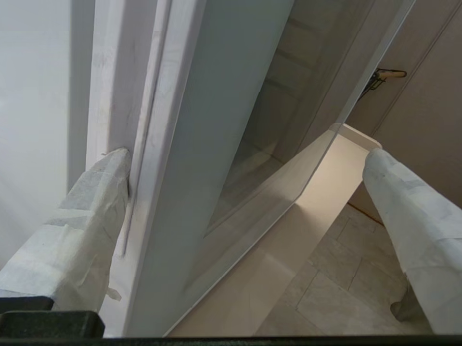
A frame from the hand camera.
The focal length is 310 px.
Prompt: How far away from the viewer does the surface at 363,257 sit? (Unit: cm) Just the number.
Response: 188.5

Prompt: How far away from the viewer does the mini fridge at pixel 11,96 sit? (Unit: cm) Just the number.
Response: 16.6

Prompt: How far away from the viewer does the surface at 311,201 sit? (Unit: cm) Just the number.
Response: 54.9

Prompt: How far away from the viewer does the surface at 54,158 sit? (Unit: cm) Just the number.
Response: 16.2

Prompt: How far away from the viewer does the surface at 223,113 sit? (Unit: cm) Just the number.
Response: 15.0

